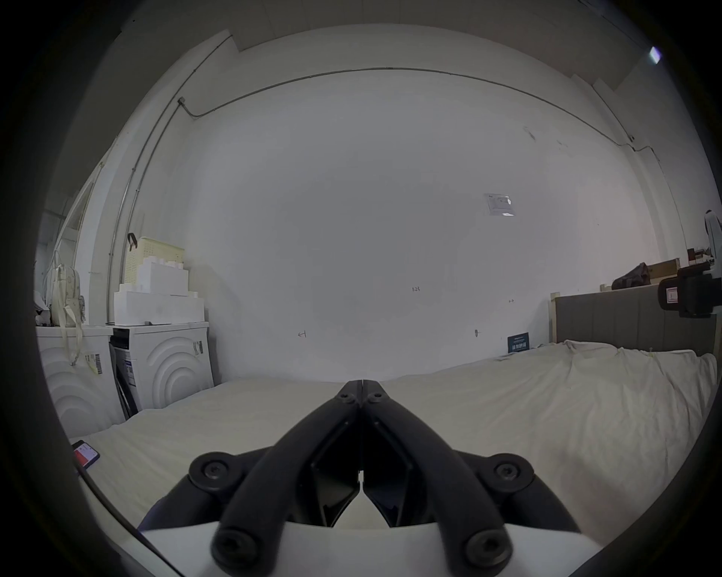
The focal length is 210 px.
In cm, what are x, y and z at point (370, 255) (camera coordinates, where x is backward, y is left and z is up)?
(-115.5, -4.9, 18.6)

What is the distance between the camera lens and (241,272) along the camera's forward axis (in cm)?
119.1

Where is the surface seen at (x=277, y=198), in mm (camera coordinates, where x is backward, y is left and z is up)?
(-1217, 538, 580)

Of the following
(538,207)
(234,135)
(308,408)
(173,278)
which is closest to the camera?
(308,408)

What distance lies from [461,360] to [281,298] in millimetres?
1079

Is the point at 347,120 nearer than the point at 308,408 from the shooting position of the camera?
No

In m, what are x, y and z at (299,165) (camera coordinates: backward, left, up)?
(-1.231, 0.410, 0.823)

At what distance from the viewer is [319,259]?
116.7 cm

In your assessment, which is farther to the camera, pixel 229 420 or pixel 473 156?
pixel 473 156

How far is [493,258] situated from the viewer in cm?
112.4

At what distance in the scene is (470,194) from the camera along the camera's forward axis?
45.96 inches

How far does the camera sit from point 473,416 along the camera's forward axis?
20.20 inches

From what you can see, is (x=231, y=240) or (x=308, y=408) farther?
(x=231, y=240)

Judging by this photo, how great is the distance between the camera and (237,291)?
1.182 m

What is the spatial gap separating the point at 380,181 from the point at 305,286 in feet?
2.541

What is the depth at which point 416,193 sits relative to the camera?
3.868 ft

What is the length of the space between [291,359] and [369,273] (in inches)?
25.63

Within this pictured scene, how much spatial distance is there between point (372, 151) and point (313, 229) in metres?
0.666

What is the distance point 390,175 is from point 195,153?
185.7 cm

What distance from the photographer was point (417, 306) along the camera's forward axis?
3.668 feet

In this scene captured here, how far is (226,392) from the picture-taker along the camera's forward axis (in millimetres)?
804

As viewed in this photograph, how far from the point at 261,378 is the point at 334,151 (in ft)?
4.942

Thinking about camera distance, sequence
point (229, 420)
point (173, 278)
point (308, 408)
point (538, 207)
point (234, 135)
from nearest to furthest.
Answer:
point (229, 420) → point (308, 408) → point (173, 278) → point (538, 207) → point (234, 135)
